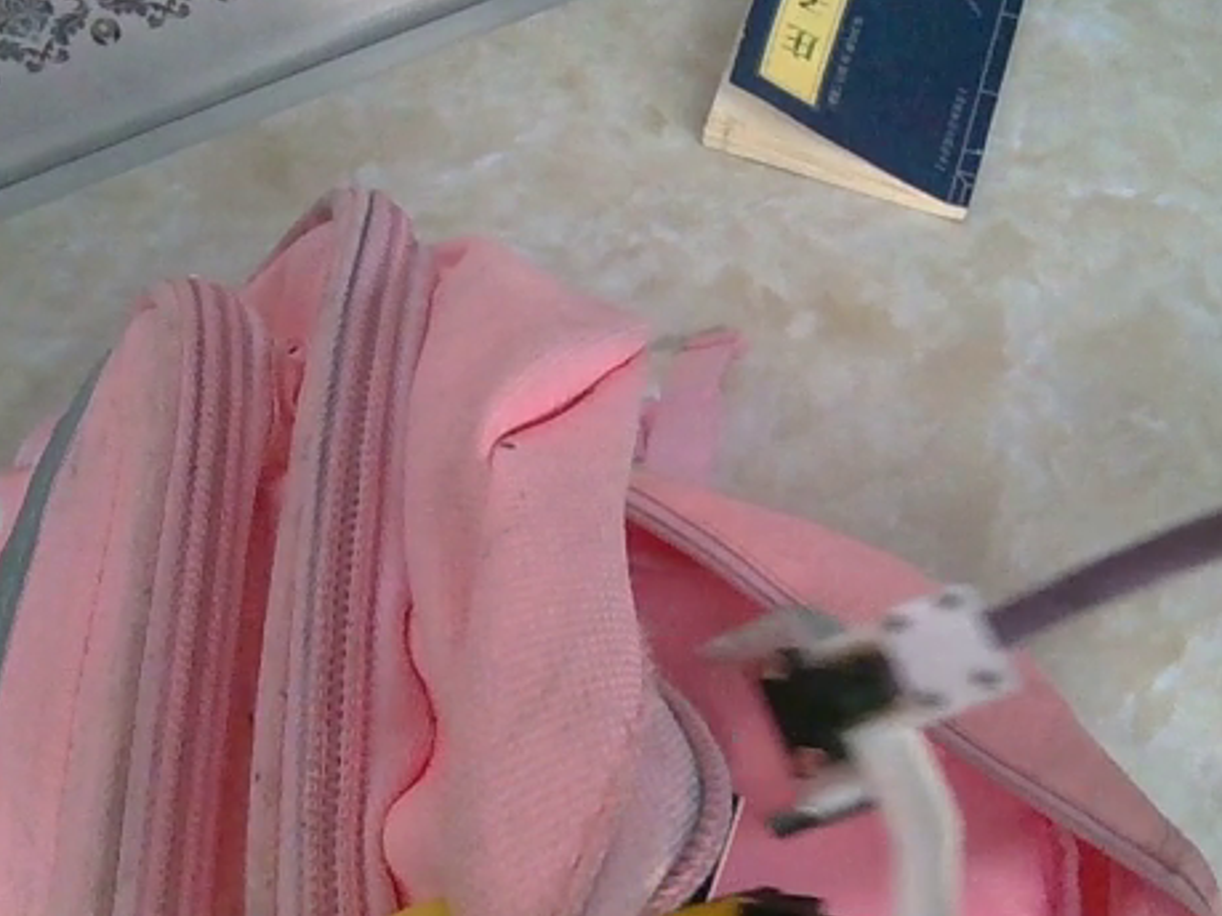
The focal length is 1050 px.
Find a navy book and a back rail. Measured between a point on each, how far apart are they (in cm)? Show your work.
Navy book: pixel (879, 43), depth ≈ 51.6 cm
Back rail: pixel (70, 70), depth ≈ 49.2 cm
Gap in the image plane ≈ 39.4 cm
Depth gap = 51.6 − 49.2 = 2.4 cm
Straight-line distance = √(gap in the image plane² + depth gap²) = √(39.4² + 2.4²) = 39.5 cm
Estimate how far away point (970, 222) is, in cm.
50.4
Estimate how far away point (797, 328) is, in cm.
48.7
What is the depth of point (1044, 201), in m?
0.507
